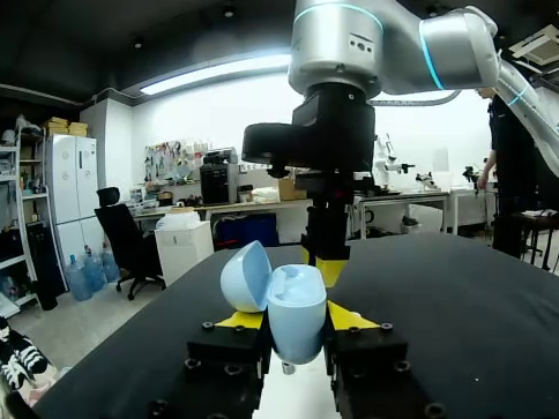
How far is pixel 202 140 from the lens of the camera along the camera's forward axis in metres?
3.15

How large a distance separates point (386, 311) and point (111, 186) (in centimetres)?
369.1

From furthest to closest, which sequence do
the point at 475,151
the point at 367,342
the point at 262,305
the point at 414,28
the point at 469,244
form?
the point at 475,151 → the point at 469,244 → the point at 414,28 → the point at 262,305 → the point at 367,342

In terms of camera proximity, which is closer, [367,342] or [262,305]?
[367,342]

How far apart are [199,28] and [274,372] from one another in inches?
141.59

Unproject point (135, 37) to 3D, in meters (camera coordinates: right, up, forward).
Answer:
(-2.078, 2.382, 2.320)

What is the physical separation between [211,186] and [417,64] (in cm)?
259.0

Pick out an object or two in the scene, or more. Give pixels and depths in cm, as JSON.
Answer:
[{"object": "light blue earbud case", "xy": [296, 300], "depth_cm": 9.6}]

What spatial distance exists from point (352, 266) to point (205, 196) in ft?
7.95

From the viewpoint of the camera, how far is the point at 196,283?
0.44 meters

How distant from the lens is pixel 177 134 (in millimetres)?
3197

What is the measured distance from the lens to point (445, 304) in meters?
0.25

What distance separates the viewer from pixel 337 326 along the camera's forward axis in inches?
3.37

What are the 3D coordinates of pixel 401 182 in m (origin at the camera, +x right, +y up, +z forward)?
(1.391, 0.311, 2.540)

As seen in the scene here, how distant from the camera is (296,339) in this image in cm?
9.3

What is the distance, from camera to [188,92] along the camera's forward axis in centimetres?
312.9

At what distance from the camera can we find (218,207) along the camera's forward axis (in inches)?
101.65

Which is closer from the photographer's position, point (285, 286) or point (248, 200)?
point (285, 286)
